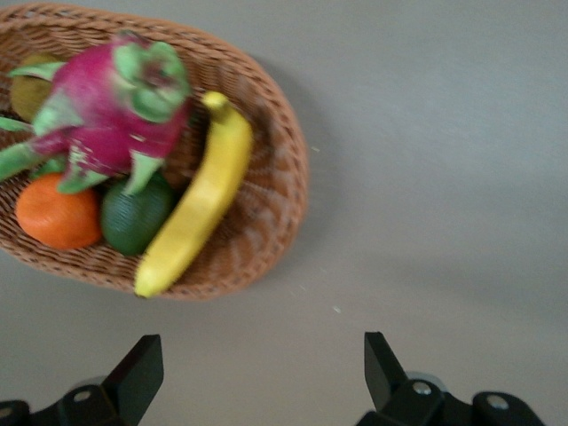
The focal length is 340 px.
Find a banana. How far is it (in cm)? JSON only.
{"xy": [190, 225], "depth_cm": 30.8}
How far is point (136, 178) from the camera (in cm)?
27.2
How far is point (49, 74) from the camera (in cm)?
25.7
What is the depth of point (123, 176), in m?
0.30
